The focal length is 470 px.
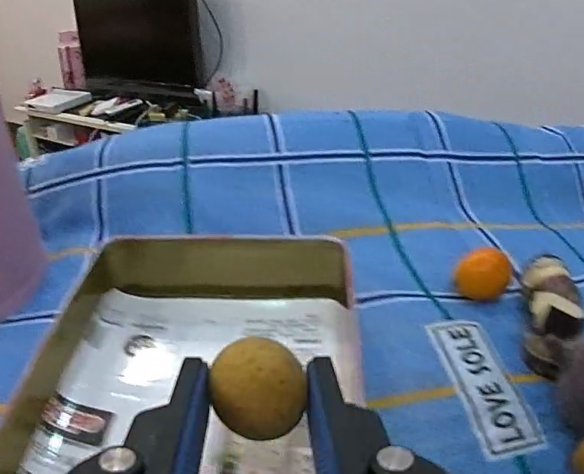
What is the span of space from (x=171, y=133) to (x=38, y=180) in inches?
5.23

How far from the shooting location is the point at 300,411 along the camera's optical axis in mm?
110

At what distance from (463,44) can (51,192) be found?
50.23 inches

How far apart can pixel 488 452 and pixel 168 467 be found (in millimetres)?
181

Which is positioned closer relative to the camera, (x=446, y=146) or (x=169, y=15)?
(x=446, y=146)

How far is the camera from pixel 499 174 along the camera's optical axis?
0.41 m

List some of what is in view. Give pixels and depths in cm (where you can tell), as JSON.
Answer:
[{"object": "table", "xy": [347, 169], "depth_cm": 39.4}, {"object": "round yellow-brown fruit", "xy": [257, 394], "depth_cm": 10.5}, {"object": "open pink tin", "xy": [350, 343]}, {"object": "TV", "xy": [138, 36], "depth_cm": 173.8}, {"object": "tangerine", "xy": [484, 273], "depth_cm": 28.7}]

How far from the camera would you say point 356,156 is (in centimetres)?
40.0

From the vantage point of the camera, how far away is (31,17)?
228.2 centimetres

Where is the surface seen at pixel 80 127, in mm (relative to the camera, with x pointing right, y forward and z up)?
(-915, 1845, 490)

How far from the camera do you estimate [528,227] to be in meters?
0.37

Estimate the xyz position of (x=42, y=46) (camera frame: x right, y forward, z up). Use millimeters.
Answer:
(-1486, 2350, 1176)

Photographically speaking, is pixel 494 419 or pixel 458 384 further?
pixel 458 384

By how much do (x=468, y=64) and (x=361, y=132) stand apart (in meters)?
1.09

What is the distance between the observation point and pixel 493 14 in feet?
3.83

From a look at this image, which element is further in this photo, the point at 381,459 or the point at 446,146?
the point at 446,146

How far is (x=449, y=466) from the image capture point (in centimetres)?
19.0

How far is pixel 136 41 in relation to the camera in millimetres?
1761
